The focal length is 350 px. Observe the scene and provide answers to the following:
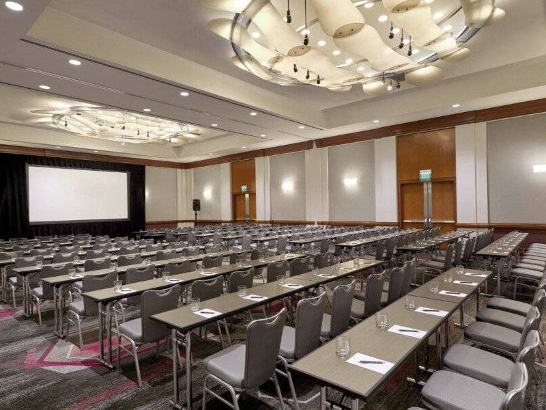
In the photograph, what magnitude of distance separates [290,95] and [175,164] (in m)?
12.1

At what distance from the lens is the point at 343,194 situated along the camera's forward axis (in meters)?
14.6

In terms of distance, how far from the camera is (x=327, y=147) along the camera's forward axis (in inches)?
595

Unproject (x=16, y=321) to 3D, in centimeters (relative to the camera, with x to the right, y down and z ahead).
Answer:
(-400, 181, 546)

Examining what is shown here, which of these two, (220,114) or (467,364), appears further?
(220,114)

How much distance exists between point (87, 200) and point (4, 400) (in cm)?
1547

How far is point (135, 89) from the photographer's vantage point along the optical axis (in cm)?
817

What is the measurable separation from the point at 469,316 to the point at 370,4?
17.7 ft

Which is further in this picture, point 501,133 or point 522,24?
point 501,133

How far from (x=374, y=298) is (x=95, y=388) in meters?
3.00

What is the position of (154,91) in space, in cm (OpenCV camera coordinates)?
(-283, -270, 839)

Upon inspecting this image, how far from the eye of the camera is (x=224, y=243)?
10880 mm

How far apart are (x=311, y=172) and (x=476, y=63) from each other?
7.76m

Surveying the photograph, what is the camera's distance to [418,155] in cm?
1253

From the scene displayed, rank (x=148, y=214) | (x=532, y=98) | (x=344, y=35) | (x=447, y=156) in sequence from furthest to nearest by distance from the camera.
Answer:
(x=148, y=214), (x=447, y=156), (x=532, y=98), (x=344, y=35)

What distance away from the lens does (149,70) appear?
7.32 m

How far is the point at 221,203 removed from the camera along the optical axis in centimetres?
1976

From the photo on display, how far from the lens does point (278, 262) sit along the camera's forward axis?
17.1 feet

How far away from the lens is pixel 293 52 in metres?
5.97

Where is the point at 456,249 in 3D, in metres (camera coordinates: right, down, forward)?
(3.49, 0.85, 6.67)

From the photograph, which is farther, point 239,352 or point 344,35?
point 344,35

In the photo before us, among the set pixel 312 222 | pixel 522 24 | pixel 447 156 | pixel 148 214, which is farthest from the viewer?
pixel 148 214

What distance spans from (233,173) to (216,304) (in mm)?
16124
